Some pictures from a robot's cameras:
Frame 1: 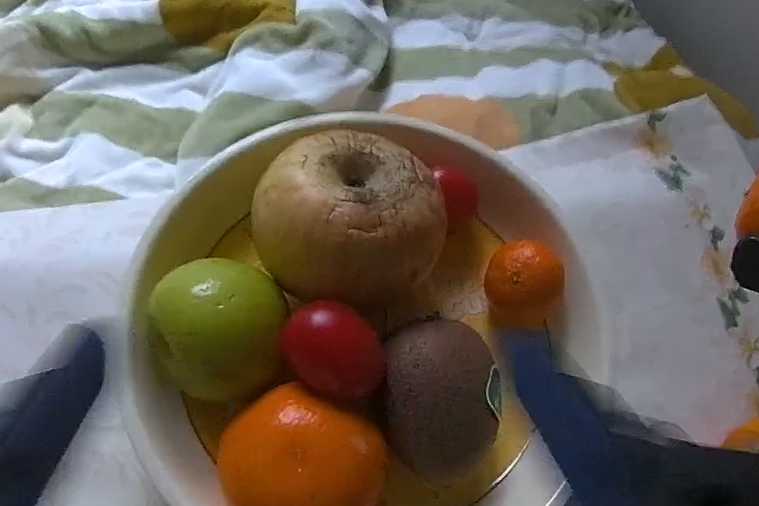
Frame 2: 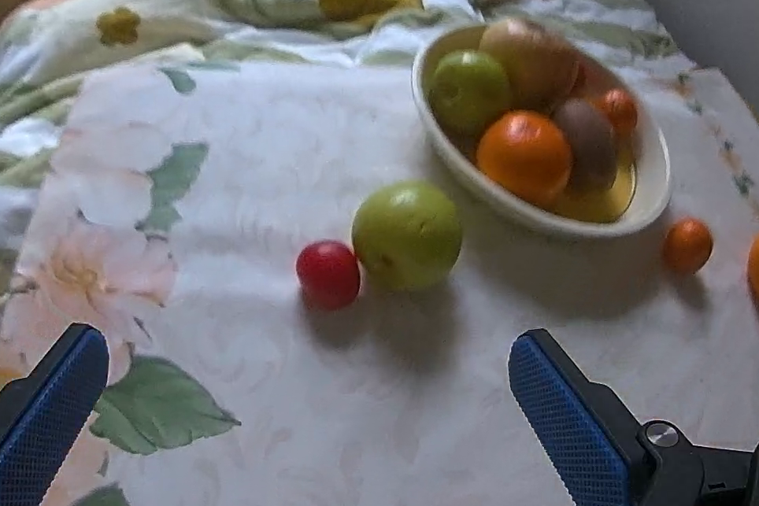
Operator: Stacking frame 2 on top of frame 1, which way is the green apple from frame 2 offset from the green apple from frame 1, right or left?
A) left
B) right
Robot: B) right
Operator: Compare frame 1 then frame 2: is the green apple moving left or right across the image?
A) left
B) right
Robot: B) right
